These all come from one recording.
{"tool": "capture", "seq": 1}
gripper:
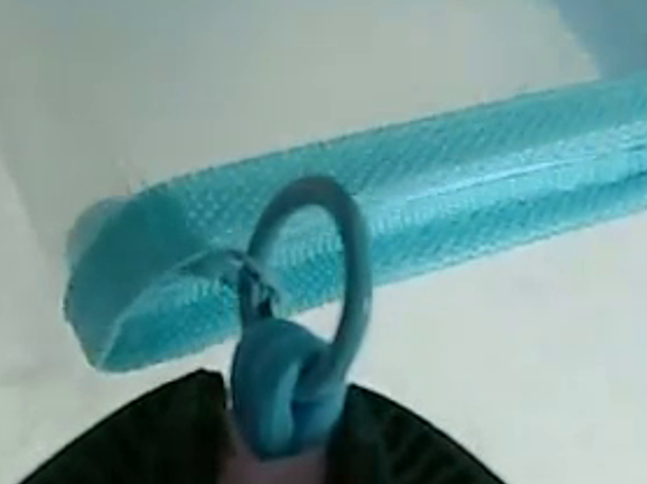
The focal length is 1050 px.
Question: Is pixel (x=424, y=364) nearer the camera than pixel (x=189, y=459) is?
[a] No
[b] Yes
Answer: a

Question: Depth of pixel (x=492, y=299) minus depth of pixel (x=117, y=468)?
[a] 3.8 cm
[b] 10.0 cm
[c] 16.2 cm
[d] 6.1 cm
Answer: c

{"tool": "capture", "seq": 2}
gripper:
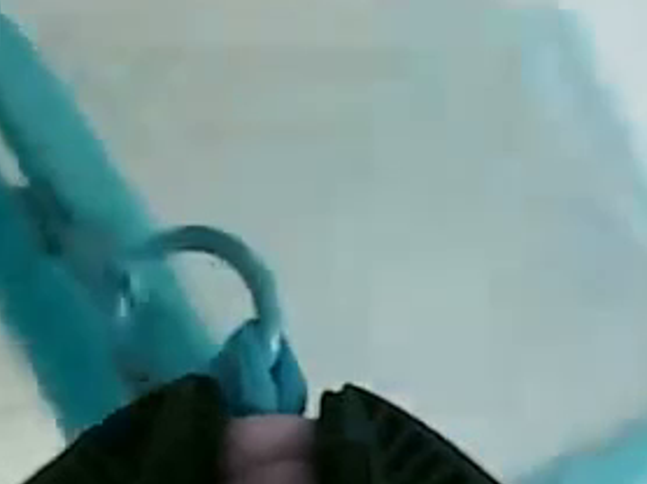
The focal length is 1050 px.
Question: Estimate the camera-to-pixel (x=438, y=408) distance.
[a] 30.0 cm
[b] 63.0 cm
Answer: a

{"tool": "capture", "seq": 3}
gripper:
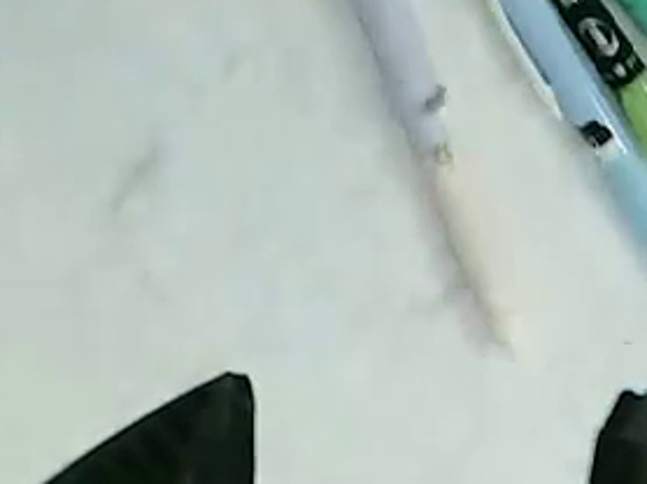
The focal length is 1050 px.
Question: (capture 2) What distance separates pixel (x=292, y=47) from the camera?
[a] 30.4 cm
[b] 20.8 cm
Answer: a

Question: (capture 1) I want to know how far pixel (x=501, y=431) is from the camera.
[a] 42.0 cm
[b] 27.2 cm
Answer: b

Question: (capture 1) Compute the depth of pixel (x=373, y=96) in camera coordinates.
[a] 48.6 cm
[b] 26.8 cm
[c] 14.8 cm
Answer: b

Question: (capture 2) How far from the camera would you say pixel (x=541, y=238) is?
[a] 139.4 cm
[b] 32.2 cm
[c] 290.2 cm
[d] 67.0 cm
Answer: b

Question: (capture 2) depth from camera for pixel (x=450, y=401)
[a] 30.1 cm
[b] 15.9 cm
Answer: a

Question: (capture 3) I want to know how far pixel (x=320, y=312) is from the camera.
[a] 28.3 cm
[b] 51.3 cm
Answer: a

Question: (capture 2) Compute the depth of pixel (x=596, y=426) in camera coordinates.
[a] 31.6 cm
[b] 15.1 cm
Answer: a

